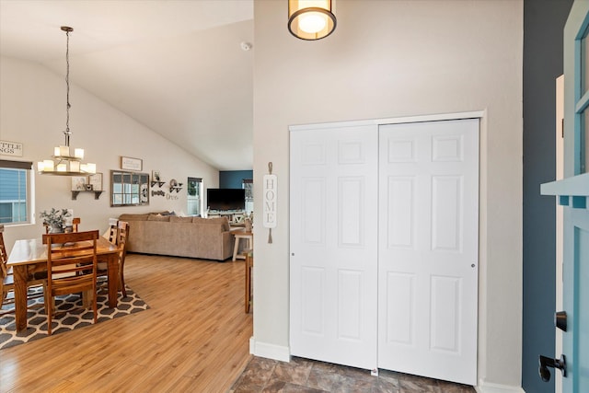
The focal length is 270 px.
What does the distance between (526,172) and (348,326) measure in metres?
1.68

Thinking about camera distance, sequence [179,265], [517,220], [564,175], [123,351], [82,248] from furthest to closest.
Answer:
[179,265] → [82,248] → [123,351] → [517,220] → [564,175]

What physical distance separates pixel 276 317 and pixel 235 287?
6.12ft

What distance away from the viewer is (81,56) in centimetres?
471

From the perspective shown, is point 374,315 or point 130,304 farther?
point 130,304

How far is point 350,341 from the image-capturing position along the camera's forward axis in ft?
7.12

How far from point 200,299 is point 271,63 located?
9.81ft

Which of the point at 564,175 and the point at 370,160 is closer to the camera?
the point at 564,175

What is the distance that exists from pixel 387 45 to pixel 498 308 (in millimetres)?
2051

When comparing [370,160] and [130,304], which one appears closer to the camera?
[370,160]

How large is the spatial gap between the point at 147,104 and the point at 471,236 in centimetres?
670

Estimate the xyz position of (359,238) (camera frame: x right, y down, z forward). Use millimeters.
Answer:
(515, 336, 2146)

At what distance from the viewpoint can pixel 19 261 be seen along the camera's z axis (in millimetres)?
2633

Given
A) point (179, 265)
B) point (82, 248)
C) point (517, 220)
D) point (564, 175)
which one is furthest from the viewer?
point (179, 265)

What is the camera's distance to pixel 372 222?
211cm

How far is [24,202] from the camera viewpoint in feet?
15.9

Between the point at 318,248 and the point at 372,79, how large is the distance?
4.57ft

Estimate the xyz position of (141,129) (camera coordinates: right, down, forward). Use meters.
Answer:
(-4.04, -1.77, 7.14)

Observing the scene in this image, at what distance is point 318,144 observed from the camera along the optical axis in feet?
7.25

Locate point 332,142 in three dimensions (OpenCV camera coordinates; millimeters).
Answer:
(307, -437, 2178)

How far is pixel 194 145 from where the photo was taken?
27.3 ft

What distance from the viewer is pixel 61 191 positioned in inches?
211

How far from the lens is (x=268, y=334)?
236 centimetres
